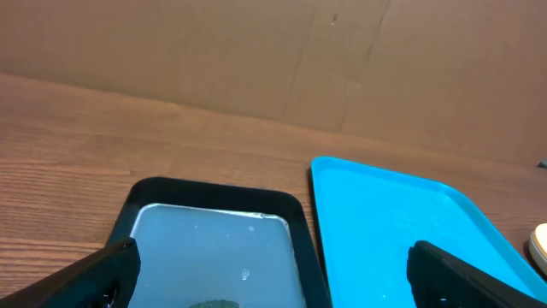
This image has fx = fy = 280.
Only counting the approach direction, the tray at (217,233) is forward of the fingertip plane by 16.6 centimetres.
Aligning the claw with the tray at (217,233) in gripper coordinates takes 6.2 centimetres left and 14.1 centimetres down.
